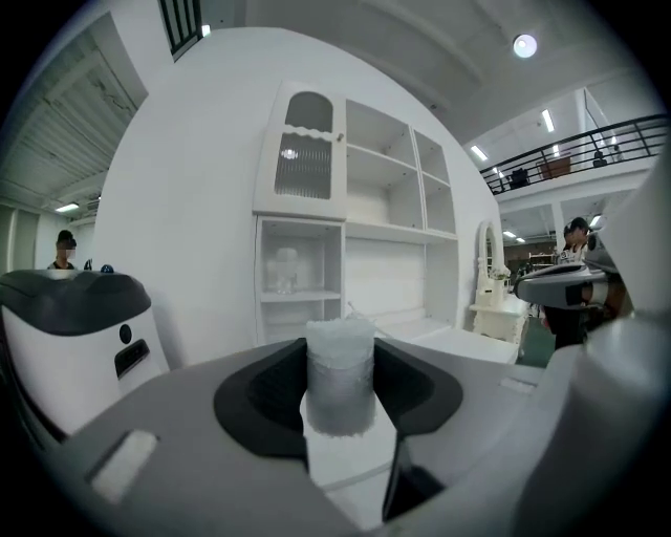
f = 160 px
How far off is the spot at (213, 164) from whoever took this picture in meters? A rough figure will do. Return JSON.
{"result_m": 0.54}
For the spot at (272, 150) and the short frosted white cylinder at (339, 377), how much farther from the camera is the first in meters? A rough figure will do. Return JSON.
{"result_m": 0.35}
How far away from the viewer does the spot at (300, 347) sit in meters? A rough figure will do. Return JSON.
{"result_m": 0.08}
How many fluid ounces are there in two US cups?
Two US cups contain 16 US fluid ounces.
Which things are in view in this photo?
Shelving cabinet, frosted cylinder, gripper, vanity table, people, railing, ceiling lights
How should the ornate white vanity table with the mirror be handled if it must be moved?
It should be lifted by its solid base rather than by the mirror frame, which could be damaged.
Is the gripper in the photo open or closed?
Partly open, around an object
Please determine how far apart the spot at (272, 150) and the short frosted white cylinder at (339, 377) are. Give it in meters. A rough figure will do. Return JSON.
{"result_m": 0.59}
